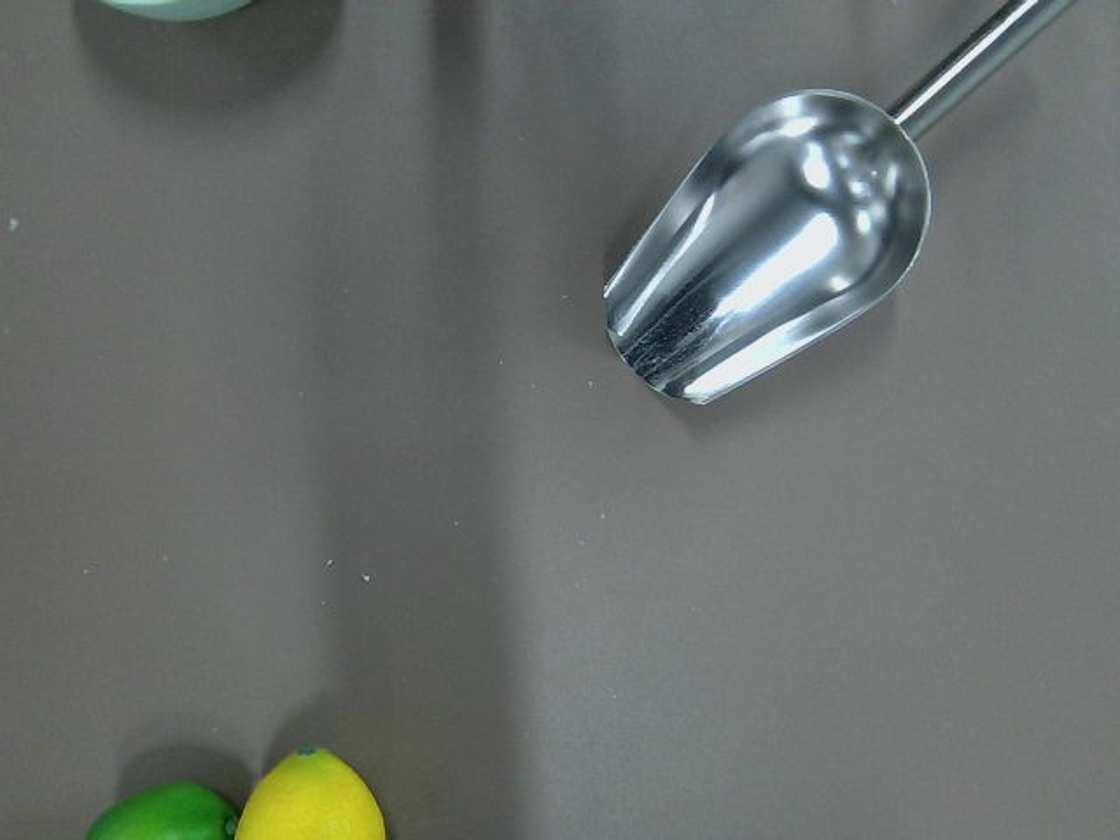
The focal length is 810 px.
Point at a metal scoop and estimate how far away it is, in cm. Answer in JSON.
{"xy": [770, 245], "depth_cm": 35.9}
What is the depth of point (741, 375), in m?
0.358
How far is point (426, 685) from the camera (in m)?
0.393
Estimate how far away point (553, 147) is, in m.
0.385
